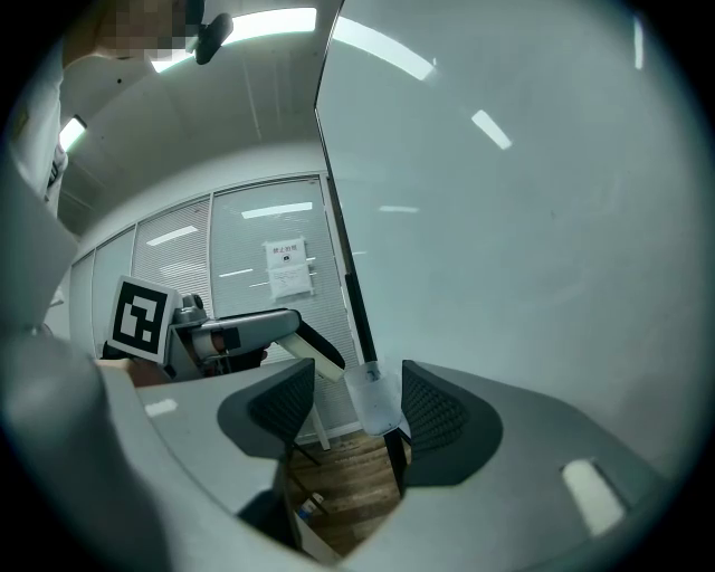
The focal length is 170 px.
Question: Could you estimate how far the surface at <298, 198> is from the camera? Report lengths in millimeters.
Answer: 1345 mm

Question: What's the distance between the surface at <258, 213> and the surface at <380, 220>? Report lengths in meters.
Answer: 1.44 m

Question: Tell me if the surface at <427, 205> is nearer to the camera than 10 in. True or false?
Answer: True

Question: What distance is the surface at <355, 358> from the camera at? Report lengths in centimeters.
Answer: 126 cm

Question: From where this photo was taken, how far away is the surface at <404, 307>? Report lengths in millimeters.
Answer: 194 mm

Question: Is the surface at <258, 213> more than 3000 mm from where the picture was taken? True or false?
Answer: False

